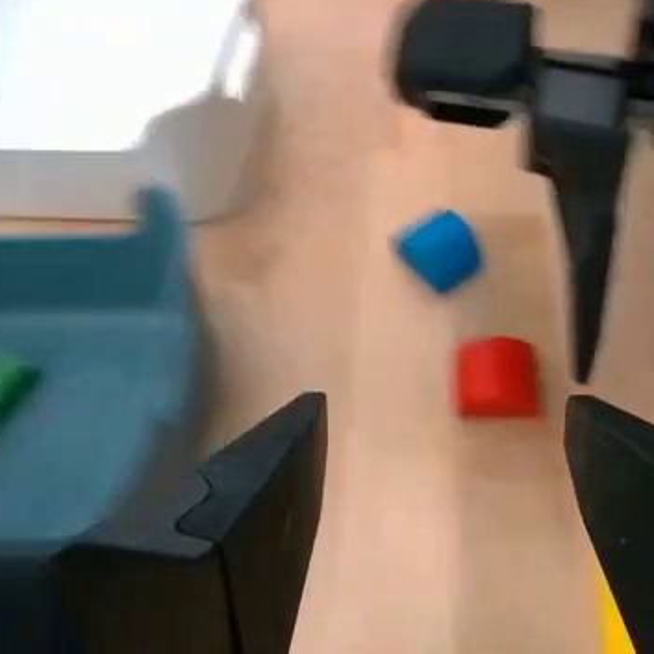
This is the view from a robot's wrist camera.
Query: Does the width of the red block exceed 50 millimetres? Reply YES or NO.
Result: NO.
Query: I'd like the distance from the camera to the red block. (in mm)
Result: It's 255 millimetres away.
